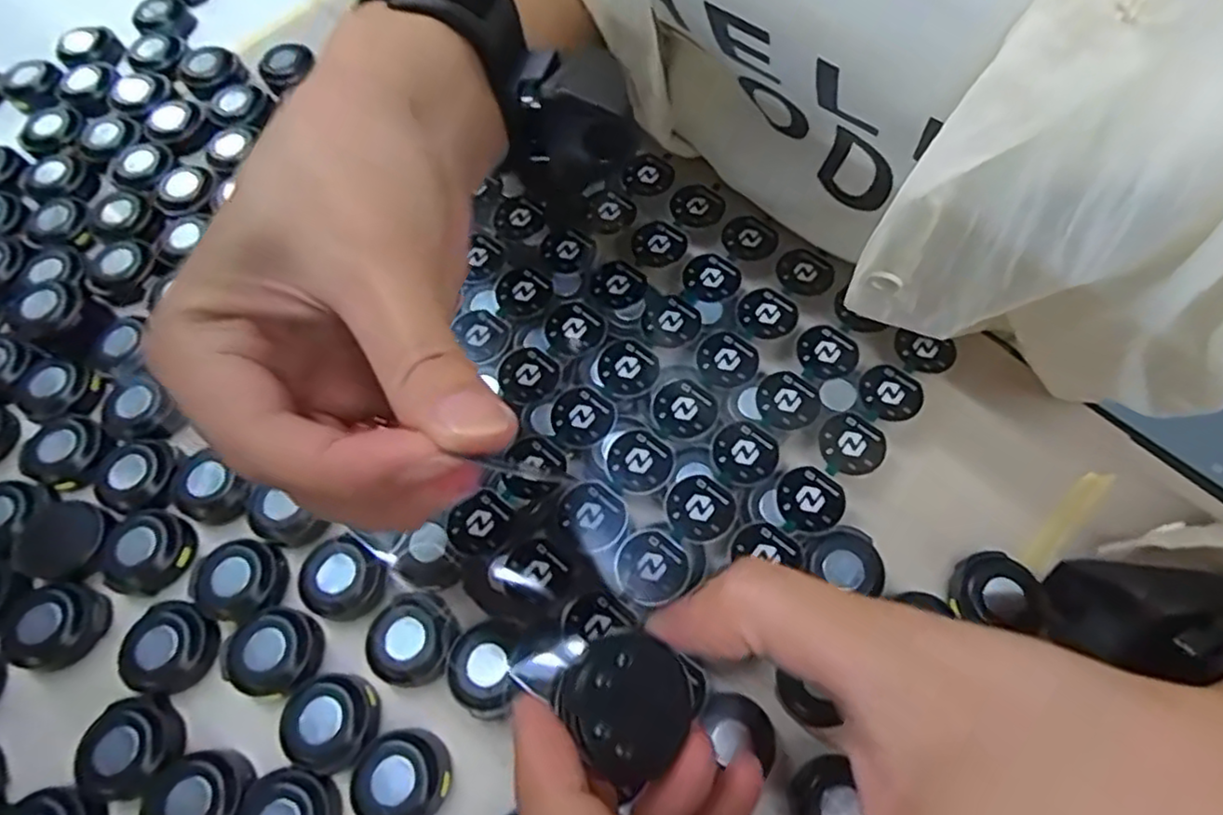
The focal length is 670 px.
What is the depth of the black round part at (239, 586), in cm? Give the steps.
Endpoints: (191, 581), (288, 581)
Physical size ≈ 3.5 cm
Size in pixels = 288 - 191 = 97 px
Depth = focal length * physical size / size in pixels = 670 * 3.5 / 97 = 24.2 cm
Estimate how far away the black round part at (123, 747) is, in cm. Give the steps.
Endpoints: (80, 789), (171, 704)
Physical size ≈ 4.1 cm
Size in pixels = sqrt((171 - 80)^2 + (789 - 704)^2) = 125 px
Depth = focal length * physical size / size in pixels = 670 * 4.1 / 125 = 22.0 cm
